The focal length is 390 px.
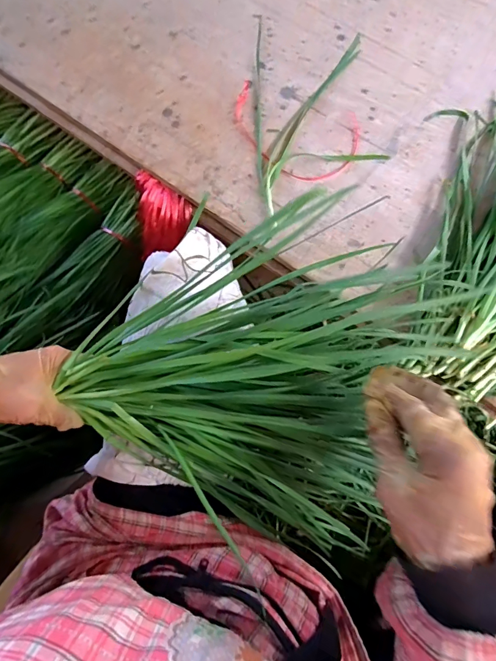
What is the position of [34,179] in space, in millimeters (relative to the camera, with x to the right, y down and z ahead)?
(-366, -259, 668)

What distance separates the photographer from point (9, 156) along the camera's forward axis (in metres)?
0.683

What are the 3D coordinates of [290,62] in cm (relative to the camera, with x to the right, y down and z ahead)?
(5.9, -37.3, 54.2)

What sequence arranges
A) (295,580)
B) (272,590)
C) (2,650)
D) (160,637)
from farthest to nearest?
(295,580) → (272,590) → (160,637) → (2,650)

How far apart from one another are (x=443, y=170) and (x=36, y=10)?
62.9 centimetres

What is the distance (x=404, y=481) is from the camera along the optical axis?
0.243m

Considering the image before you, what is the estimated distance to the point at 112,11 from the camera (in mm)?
566

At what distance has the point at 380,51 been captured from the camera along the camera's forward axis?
1.781 ft

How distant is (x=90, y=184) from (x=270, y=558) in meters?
0.631

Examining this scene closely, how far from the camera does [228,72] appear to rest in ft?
1.745

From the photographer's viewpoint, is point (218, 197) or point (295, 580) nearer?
point (295, 580)

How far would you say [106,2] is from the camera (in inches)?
22.46

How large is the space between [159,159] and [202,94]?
112 millimetres

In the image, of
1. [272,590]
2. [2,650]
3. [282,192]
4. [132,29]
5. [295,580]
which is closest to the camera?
[2,650]

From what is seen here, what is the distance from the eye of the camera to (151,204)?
1.659 ft

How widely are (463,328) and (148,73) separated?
1.710ft

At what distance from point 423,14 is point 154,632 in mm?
776

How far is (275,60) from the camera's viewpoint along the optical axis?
0.543 m

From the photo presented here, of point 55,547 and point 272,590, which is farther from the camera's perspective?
point 55,547

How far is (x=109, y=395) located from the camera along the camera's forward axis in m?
0.334

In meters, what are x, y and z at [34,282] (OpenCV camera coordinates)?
(-0.323, -0.073, 0.590)

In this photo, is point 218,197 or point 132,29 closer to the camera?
point 218,197

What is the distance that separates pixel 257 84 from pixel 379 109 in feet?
0.550
